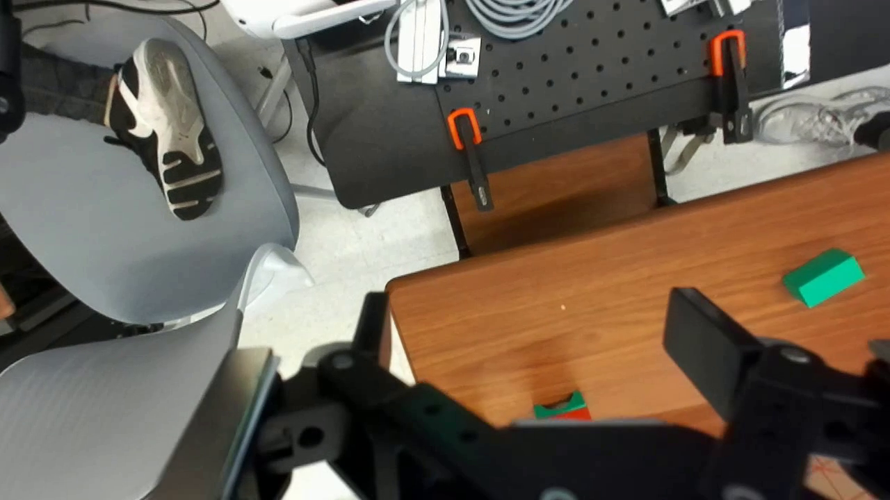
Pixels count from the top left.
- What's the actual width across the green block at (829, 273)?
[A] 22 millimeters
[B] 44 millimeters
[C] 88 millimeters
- [B] 44 millimeters
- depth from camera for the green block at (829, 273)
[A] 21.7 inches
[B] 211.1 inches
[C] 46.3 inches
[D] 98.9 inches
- [A] 21.7 inches
